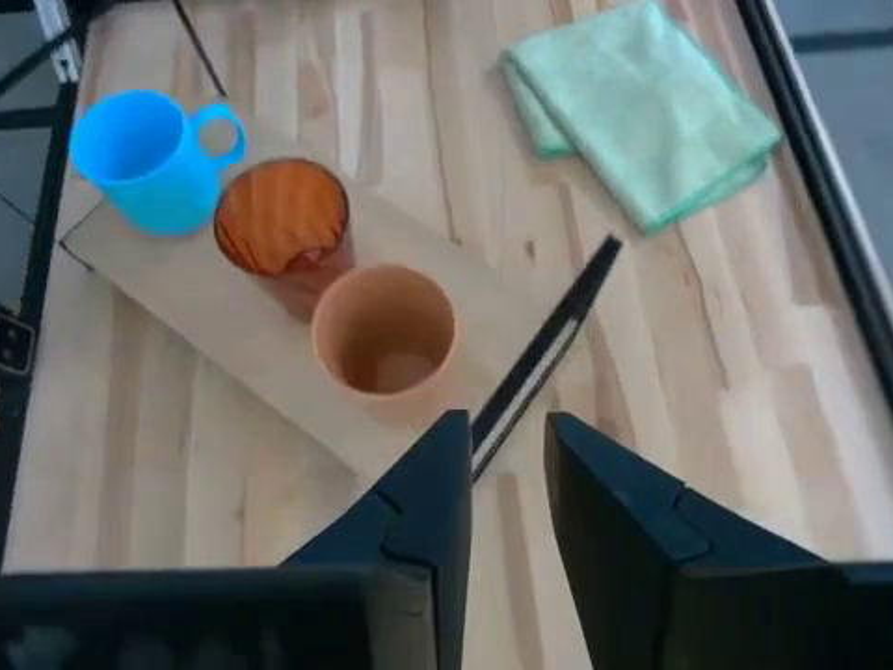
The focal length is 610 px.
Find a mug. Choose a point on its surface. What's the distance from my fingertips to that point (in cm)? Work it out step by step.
Where the fingertips would meet: at (521, 436), depth ≈ 10.9 cm
Mug: at (138, 151), depth ≈ 48.7 cm
Forward = object depth - fingertip depth = 48.7 - 10.9 = 37.8 cm
Right of the fingertips ≈ -27.3 cm
Down from the fingertips ≈ -16.5 cm
Straight-line distance = √(forward² + right² + down²) = √(37.8² + (-27.3)² + (-16.5)²) = 49.5 cm
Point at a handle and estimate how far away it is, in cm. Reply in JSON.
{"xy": [216, 112], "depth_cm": 47.1}
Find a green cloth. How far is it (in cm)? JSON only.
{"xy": [629, 101], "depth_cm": 60.7}
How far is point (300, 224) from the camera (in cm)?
46.6
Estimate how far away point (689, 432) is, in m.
0.500
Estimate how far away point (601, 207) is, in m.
0.580
